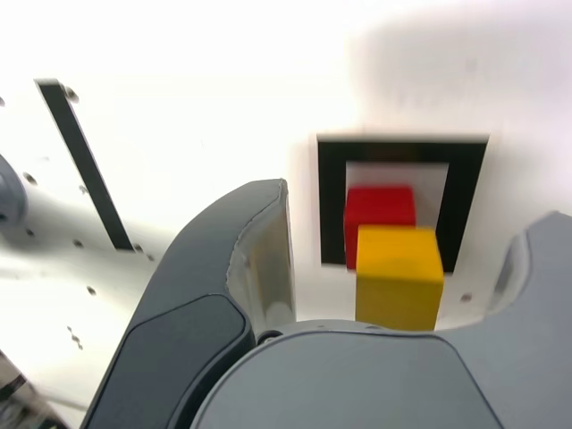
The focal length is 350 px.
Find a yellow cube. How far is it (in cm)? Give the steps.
Location: (398, 267)
Edges: (356, 276), (442, 280)
Apparent size = √((442 − 356)² + (280 − 276)²) = 86 px
Actual size ≈ 3.9 cm
Depth = focal length × actual size / apparent size = 350 × 3.9 / 86 = 15.9 cm
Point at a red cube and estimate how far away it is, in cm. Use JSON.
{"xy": [386, 206], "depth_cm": 20.6}
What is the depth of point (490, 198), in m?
0.216
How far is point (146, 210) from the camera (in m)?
0.283
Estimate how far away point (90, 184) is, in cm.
27.9
